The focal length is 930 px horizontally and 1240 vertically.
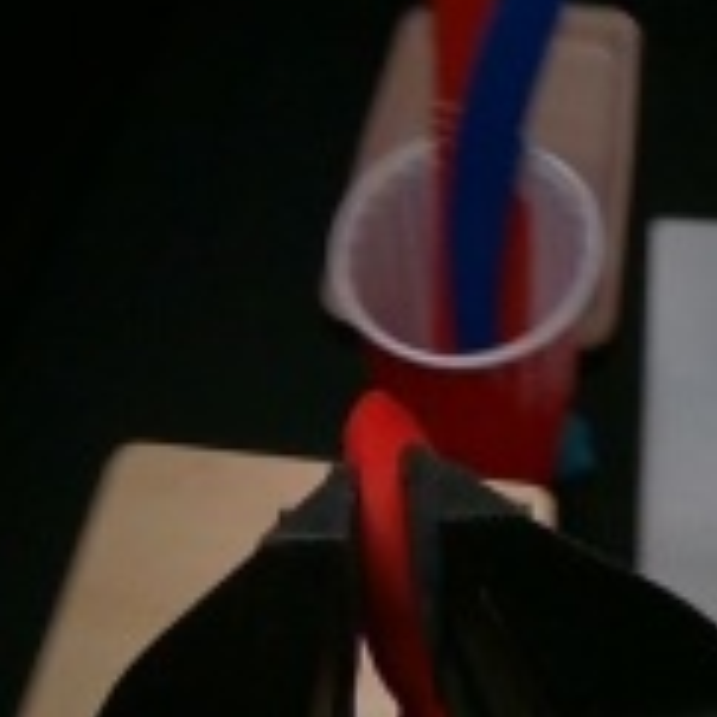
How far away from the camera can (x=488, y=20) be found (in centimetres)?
33.0

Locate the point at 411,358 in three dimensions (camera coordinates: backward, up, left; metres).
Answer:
(-0.331, 0.000, -0.019)

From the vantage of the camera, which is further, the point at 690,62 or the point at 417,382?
the point at 690,62

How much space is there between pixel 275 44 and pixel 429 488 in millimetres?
526

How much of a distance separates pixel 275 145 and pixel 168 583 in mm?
295

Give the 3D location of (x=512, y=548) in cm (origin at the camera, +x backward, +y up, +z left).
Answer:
(-10.6, -1.6, -1.8)

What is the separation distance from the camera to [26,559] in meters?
0.429

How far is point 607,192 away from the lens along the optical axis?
48.3 centimetres

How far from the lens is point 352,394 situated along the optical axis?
44.5 centimetres

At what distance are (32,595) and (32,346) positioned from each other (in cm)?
12.5

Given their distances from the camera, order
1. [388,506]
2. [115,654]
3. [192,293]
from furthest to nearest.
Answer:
[192,293], [115,654], [388,506]

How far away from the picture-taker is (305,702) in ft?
0.266

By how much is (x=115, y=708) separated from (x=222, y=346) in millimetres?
403

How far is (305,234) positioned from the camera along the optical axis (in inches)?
20.22

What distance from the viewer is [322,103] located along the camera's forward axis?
22.65 inches

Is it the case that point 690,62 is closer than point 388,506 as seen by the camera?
No

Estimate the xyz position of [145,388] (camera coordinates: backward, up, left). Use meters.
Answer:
(-0.474, -0.011, 0.109)

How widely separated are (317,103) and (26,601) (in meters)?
0.285

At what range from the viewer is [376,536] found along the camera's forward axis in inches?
5.18

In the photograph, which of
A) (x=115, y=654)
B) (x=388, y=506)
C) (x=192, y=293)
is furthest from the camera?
(x=192, y=293)

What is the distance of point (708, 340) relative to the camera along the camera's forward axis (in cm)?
42.5

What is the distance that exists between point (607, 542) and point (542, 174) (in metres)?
0.116
